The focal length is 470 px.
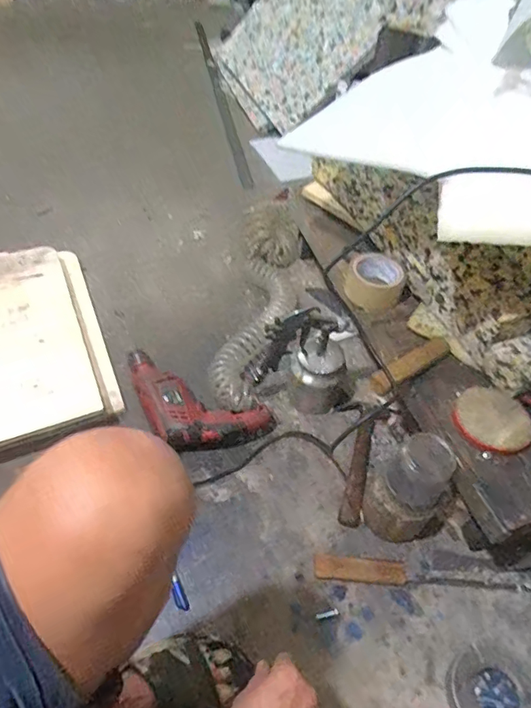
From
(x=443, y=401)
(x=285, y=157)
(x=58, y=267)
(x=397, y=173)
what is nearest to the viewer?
(x=443, y=401)

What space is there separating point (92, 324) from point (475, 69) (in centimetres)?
105.8

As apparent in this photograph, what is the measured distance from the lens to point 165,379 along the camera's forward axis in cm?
86.7

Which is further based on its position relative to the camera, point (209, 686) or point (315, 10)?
point (315, 10)

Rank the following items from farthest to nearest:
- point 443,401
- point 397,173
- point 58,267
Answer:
point 58,267 → point 397,173 → point 443,401

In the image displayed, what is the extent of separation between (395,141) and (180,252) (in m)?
0.60

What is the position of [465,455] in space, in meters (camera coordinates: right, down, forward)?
(0.275, 0.139, 0.651)

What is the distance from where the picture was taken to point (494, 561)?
73.9cm

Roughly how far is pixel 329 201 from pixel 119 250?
55.6 centimetres

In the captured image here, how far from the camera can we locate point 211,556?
2.365 ft

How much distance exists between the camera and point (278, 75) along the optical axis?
5.665 ft

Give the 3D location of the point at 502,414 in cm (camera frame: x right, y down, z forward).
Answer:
(33.3, 8.5, 66.5)

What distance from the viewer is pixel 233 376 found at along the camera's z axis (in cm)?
89.8

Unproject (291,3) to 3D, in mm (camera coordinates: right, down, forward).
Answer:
(99, -1305, 1765)

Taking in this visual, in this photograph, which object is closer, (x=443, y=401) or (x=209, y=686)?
(x=209, y=686)

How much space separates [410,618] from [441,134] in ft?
3.13

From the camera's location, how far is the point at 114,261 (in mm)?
1223

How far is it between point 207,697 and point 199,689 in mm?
13

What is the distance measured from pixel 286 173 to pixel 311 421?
96.5cm

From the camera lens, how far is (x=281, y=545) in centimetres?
73.8

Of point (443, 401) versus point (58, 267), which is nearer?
point (443, 401)

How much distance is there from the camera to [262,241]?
1.17 metres

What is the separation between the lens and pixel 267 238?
118.2 cm
